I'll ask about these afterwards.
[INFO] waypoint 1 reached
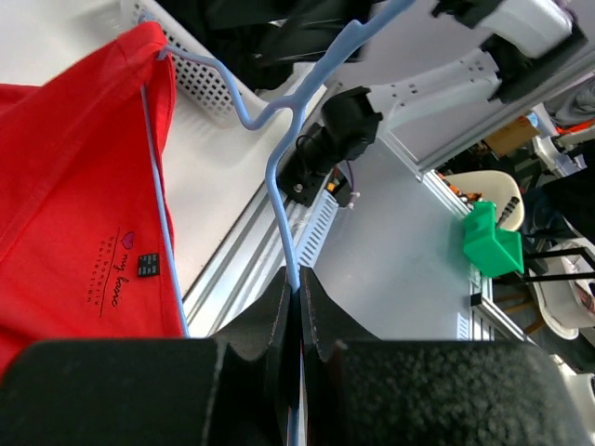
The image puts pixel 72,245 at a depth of 32.4 cm.
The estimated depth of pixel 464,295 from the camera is 78.1 cm.
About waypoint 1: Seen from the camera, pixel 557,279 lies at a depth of 171.5 cm.
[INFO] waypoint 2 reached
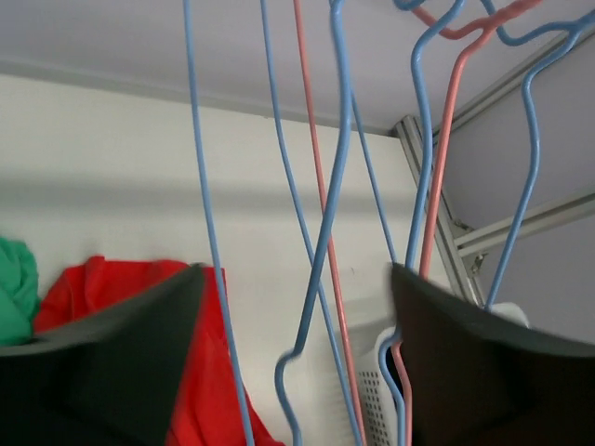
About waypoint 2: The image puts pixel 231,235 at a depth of 53.3 cm.
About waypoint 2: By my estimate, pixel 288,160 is 64.1 cm from the camera.
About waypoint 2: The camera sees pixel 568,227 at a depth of 64.8 cm.
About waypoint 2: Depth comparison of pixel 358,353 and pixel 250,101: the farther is pixel 250,101.
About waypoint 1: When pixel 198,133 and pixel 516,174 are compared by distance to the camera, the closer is pixel 198,133.
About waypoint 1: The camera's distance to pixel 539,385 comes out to 3.1 cm.
